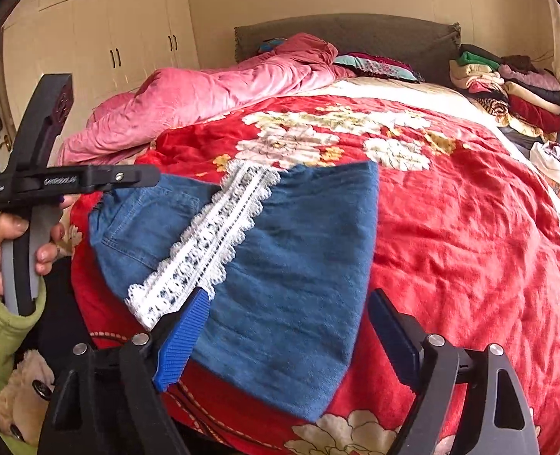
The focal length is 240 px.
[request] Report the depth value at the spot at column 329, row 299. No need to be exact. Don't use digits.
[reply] sixteen centimetres
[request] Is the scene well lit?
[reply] Yes, the scene is brightly and fairly evenly lit.
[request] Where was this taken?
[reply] In a bedroom
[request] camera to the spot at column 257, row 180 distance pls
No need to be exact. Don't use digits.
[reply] twenty-five centimetres
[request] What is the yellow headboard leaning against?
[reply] The headboard is dark grey, not yellow, and it stands against the wall.
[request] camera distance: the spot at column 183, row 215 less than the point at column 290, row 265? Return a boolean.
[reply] false
